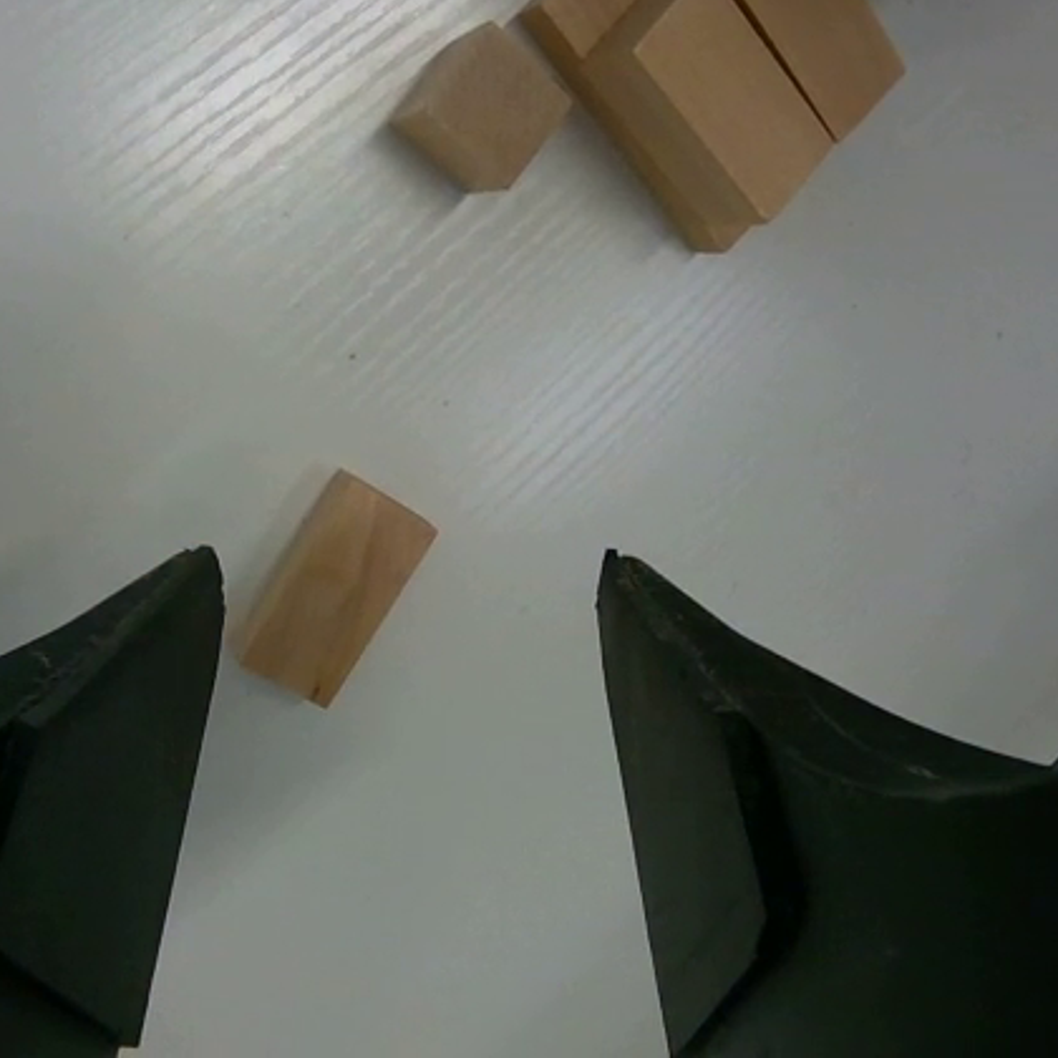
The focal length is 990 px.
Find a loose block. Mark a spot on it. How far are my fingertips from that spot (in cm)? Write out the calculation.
Where the fingertips would meet: at (405, 578), depth ~ 14.9 cm
Loose block: at (333, 585), depth ~ 22.6 cm
Ahead = object depth - fingertip depth = 22.6 - 14.9 = 7.7 cm
Right of the fingertips ~ -2.0 cm
Down from the fingertips ~ 1.1 cm
Distance = sqrt(ahead**2 + right**2 + down**2) = sqrt(7.7**2 + (-2.0)**2 + 1.1**2) = 8.0 cm
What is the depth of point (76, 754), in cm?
9.4
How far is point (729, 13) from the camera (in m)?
0.20
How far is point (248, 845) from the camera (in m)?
0.24
